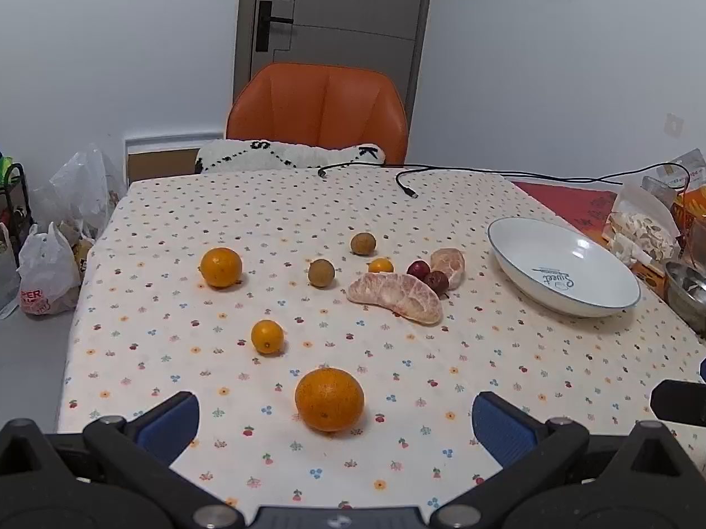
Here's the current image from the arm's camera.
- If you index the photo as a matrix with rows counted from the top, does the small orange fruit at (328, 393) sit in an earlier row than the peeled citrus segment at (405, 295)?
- no
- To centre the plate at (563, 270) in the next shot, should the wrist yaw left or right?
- right
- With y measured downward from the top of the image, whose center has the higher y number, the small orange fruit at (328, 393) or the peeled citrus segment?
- the small orange fruit
